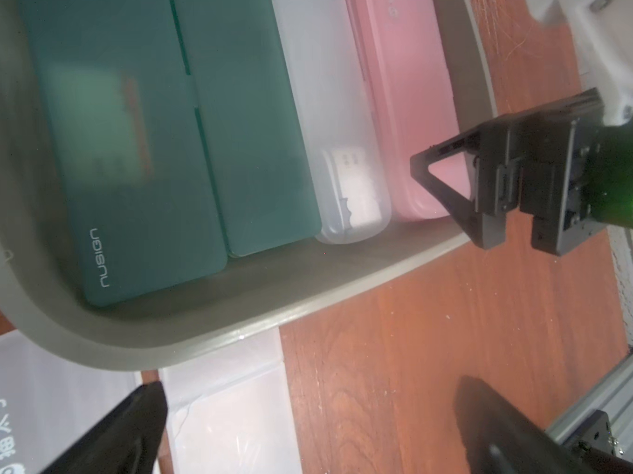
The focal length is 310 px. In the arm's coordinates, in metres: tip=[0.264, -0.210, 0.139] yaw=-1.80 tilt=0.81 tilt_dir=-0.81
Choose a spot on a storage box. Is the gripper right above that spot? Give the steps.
Storage box: pixel (211, 338)
Going straight down, the gripper lands at: (246, 347)
Offset right in the image ≈ -0.017 m
Offset up in the image ≈ 0.005 m
Image right, in the arm's axes = (cos(yaw), sin(yaw)) = (cos(-1.80), sin(-1.80)) = (-0.227, -0.974)
Image up, in the arm's axes = (-sin(yaw), cos(yaw)) = (0.974, -0.227)
Move = offset right × image right + offset up × image up = -0.017 × (-0.227, -0.974) + 0.005 × (0.974, -0.227) = (0.009, 0.015) m
Goal = tip + move = (0.264, -0.210) + (0.009, 0.015) = (0.273, -0.195) m
Distance to move = √(0.009² + 0.015²) = 0.017 m
Lined up (within 0.02 m)? 0.017 < 0.02, so yes
